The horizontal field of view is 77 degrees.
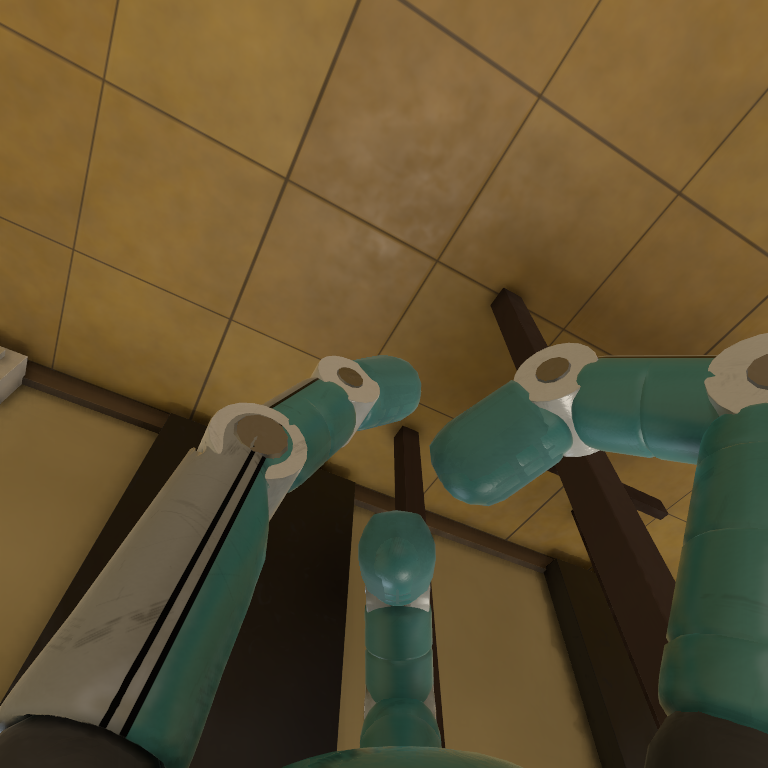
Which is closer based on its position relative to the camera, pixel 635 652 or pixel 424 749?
pixel 424 749

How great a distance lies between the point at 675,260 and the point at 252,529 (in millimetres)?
1032

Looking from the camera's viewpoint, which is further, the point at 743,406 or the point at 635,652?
the point at 635,652

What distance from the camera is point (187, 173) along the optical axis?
0.816 m

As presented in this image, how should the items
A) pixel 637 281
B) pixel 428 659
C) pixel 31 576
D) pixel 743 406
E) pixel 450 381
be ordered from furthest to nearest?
pixel 450 381 → pixel 637 281 → pixel 31 576 → pixel 428 659 → pixel 743 406

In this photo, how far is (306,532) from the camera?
99.6 centimetres

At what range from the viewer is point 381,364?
12.3cm

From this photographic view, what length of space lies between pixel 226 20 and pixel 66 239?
473 millimetres

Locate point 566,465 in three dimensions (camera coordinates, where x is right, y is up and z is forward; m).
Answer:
(0.214, -0.096, 0.568)

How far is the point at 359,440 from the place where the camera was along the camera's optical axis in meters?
1.155

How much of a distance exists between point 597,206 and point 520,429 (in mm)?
891

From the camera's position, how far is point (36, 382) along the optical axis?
3.285 feet

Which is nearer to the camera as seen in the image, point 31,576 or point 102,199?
point 31,576

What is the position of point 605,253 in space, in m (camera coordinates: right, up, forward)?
(0.408, 0.240, 0.893)

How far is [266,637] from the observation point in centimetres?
80.0

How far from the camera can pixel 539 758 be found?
3.115 ft

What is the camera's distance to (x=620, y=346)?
39.57 inches

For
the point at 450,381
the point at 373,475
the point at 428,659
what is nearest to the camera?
the point at 428,659

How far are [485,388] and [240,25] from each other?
774 mm

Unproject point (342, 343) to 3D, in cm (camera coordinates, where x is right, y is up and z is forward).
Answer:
(-8.6, 8.4, 100.3)

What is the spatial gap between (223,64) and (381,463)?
0.856 meters

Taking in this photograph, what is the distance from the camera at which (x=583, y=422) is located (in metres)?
0.085

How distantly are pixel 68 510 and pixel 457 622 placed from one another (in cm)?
82.6
